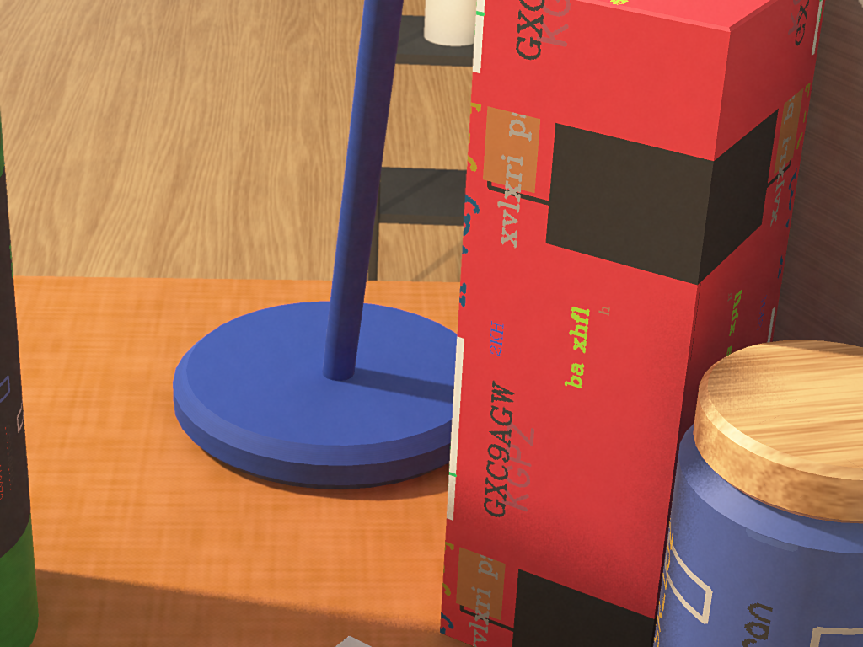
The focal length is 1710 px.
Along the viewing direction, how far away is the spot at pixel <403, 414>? 61.1 cm.
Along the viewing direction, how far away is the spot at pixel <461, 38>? 225.2 cm.
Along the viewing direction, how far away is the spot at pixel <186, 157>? 309.4 cm.
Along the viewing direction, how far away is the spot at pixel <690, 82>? 41.4 cm.
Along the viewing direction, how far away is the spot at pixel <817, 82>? 47.8 cm.
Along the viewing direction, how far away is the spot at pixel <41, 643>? 51.6 cm.
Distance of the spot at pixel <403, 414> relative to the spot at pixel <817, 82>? 20.3 cm.
